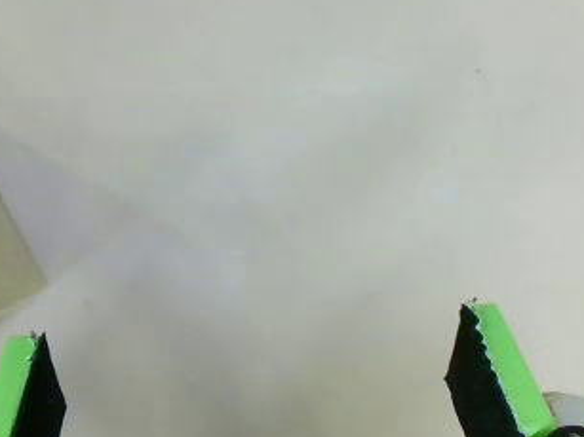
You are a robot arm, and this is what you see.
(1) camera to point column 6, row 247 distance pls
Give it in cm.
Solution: 22.5
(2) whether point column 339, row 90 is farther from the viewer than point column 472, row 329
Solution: yes
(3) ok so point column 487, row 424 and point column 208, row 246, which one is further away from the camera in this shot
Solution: point column 208, row 246
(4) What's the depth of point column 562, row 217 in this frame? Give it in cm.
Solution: 23.6
